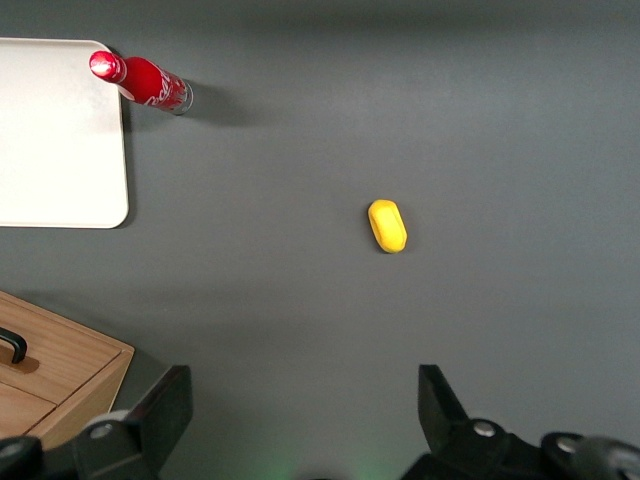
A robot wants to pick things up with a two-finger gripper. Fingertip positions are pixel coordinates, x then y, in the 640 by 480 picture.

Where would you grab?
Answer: [[118, 98], [134, 53]]

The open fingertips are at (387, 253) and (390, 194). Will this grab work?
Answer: Yes

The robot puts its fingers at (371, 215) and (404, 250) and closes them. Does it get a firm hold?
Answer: No

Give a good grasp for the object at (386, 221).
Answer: [[366, 231], [406, 217]]

